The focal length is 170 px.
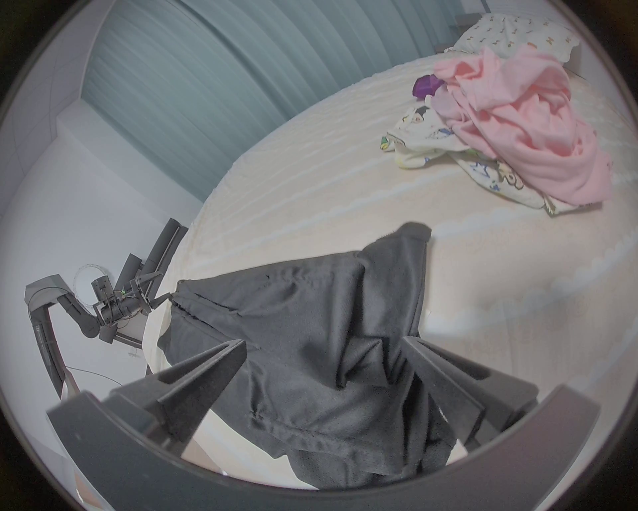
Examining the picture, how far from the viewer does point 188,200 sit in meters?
1.986

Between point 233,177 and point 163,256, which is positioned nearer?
point 233,177

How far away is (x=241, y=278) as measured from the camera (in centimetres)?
26.1

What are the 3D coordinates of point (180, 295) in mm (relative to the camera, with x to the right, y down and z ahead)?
(-365, 106, 376)

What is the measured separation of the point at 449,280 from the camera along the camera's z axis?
11.5cm

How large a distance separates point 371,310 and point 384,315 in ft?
0.038

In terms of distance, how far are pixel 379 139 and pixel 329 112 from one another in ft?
1.440

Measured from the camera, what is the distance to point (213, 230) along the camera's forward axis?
525 mm

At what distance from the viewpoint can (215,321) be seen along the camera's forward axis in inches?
9.41

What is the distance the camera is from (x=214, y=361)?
61mm

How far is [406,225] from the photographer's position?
0.459 ft

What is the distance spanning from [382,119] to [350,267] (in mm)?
345

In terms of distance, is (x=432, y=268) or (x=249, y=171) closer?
(x=432, y=268)

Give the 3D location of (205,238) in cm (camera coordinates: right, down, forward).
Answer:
(-39.7, -6.2, 54.1)

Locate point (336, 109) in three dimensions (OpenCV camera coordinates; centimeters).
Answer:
(6.6, -53.0, 51.6)

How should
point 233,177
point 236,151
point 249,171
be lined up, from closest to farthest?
point 249,171 → point 233,177 → point 236,151

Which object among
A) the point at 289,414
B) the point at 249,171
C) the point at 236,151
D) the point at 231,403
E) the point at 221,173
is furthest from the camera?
the point at 221,173

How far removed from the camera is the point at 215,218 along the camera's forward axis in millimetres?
597

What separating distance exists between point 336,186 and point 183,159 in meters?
2.282

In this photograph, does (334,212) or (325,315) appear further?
(334,212)

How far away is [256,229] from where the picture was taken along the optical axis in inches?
13.07

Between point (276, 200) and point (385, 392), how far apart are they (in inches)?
13.85

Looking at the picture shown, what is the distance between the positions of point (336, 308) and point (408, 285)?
2.30 inches
